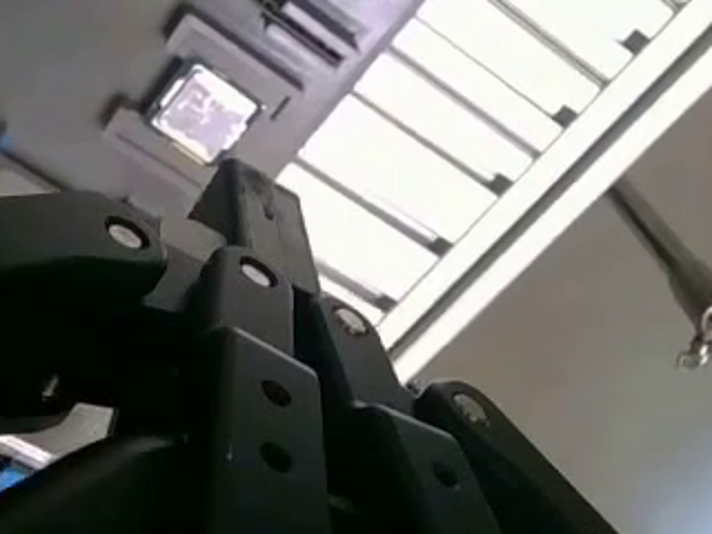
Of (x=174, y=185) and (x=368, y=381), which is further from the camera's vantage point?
(x=174, y=185)

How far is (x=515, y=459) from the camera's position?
11.2 cm

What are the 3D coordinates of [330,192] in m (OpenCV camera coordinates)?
(-0.012, -0.033, 0.396)

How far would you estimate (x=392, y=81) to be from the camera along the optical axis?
1.216 feet

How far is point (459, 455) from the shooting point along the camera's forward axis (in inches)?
3.96

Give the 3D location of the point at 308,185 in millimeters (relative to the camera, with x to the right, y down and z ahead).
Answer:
(-22, -36, 393)

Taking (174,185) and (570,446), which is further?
(570,446)

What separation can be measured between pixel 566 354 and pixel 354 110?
1229 millimetres

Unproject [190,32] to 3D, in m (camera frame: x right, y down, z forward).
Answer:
(-0.064, -0.091, 0.331)

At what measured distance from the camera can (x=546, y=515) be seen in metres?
0.106

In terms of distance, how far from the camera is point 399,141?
1.270ft

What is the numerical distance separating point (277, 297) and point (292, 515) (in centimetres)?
4.4

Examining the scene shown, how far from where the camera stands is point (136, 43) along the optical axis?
1.111ft

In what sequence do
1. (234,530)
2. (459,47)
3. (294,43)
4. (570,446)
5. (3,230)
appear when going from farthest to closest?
1. (570,446)
2. (459,47)
3. (294,43)
4. (3,230)
5. (234,530)

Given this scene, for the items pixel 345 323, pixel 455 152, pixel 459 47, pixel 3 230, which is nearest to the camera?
pixel 3 230

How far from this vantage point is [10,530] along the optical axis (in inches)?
2.66

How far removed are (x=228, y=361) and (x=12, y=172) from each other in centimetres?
29.1

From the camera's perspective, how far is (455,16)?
0.359 m

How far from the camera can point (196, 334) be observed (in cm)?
10.2

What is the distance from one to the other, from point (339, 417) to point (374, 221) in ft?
1.001

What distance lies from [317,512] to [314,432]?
1.2cm

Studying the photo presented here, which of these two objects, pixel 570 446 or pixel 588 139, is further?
pixel 570 446

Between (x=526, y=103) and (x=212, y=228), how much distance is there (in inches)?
10.49
